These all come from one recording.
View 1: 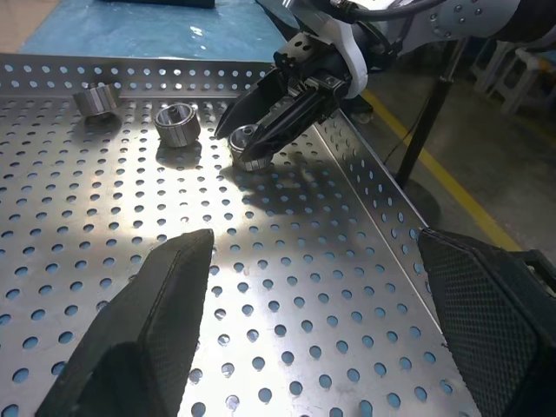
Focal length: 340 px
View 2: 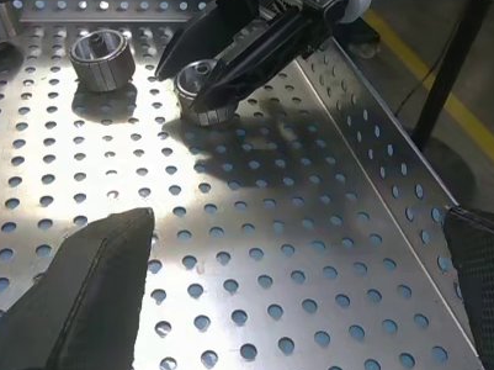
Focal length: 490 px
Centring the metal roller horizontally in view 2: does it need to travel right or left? Right.
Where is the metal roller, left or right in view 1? Left.
